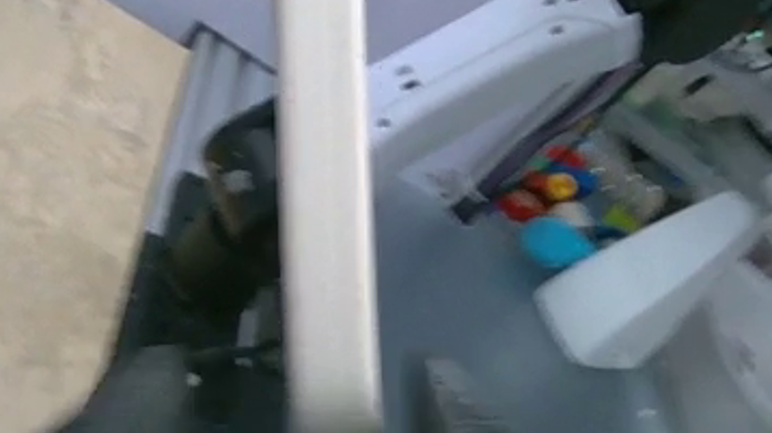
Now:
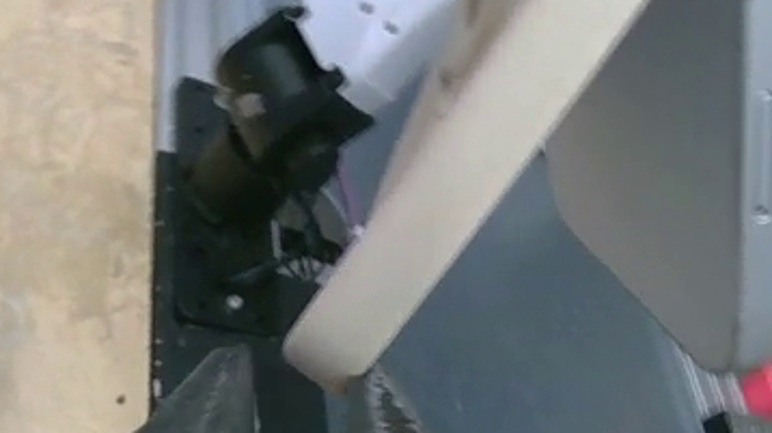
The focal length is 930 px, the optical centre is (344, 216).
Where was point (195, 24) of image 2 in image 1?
[206, 128]
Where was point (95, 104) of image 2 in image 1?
[94, 178]
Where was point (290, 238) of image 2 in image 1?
[261, 336]
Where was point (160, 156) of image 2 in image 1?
[146, 236]
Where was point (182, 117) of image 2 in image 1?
[175, 206]
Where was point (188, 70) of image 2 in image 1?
[190, 165]
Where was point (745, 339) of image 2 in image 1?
moved
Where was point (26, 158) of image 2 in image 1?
[13, 210]
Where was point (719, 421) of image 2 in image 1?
out of view
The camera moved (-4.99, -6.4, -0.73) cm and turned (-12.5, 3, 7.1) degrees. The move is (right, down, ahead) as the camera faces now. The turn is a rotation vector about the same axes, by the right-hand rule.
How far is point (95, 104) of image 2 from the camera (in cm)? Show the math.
In image 1: (94, 178)
Lens distortion: small
Without the rotation = (94, 178) rotated by (12.5, -3, -7.1) degrees = (17, 4)
Shift in y = 4 - 104 = -100 px
Pixels from centre = 4 - 216 = -212 px
Depth = (focal length * move down - pixels from centre * move ahead) / shift = (930 * (-6.4) - (-212) * (-0.73)) / (-100) = (-5952 - 154.76) / (-100) = -6106.76 / (-100) = 61.1 cm
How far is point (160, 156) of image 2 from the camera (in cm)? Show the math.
In image 1: (146, 236)
Lens distortion: small
Without the rotation = (146, 236) rotated by (12.5, -3, -7.1) degrees = (82, 59)
Shift in y = 59 - 156 = -97 px
Pixels from centre = 59 - 216 = -157 px
Depth = (focal length * move down - pixels from centre * move ahead) / shift = (930 * (-6.4) - (-157) * (-0.73)) / (-97) = (-5952 - 114.61) / (-97) = -6066.61 / (-97) = 62.5 cm
